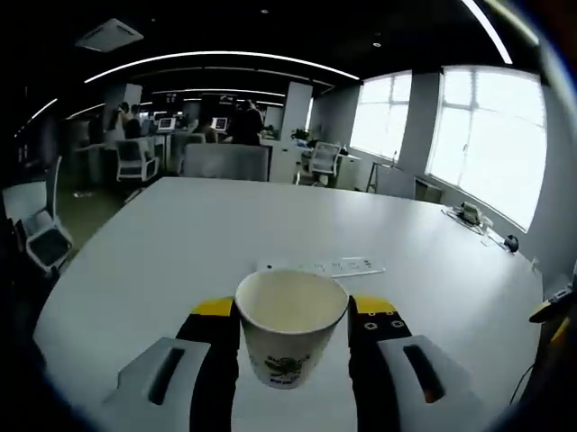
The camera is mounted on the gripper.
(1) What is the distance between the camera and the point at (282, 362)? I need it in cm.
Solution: Estimated at 8.3 centimeters.
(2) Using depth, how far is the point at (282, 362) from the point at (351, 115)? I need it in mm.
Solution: Just about 4995 millimeters.
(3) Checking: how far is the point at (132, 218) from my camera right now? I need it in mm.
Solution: The point at (132, 218) sits about 396 millimeters away.
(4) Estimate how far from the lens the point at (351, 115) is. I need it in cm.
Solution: It's 414.8 centimeters away.
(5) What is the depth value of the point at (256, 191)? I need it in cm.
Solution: About 74.0 centimeters.
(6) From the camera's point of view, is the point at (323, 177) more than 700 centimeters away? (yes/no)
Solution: no
